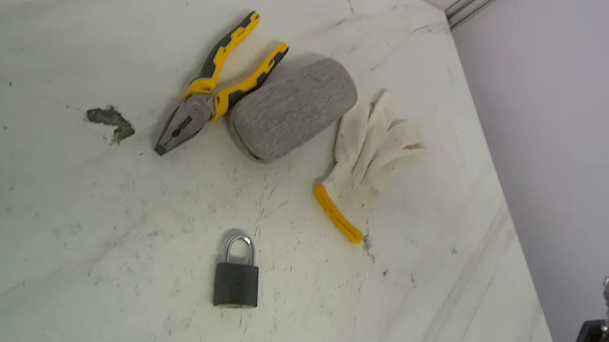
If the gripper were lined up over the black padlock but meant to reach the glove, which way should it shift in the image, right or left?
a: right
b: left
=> a
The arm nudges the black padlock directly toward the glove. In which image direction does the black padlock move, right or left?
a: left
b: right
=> b
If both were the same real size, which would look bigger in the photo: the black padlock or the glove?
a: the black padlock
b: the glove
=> a
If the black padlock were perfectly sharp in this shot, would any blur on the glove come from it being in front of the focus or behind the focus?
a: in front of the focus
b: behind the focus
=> b
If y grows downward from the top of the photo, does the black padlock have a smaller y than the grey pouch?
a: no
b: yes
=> a
